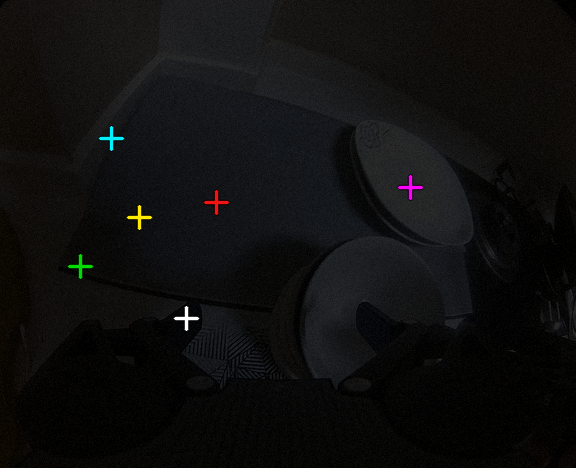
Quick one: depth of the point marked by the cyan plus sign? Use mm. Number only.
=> 245
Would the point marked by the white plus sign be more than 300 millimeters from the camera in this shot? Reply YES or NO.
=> NO.
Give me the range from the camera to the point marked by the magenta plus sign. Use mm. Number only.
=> 364
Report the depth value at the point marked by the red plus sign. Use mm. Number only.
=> 280
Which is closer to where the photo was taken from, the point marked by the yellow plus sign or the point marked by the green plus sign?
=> point marked by the green plus sign
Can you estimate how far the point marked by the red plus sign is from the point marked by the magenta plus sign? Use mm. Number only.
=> 281
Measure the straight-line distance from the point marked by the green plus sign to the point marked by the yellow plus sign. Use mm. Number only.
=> 81
